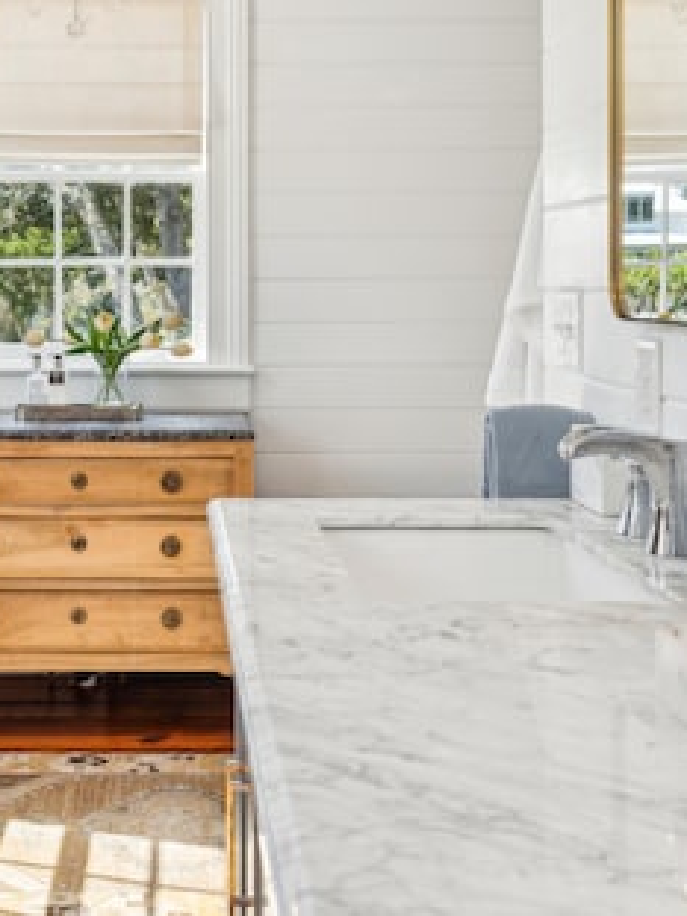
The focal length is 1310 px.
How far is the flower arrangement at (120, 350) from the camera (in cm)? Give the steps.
Endpoints: (66, 343), (186, 343)
Physical size ~ 34.3 cm
Apparent size = 186 - 66 = 120 px
Distance from the camera = focal length * physical size / apparent size = 1310 * 34.3 / 120 = 374.4 cm
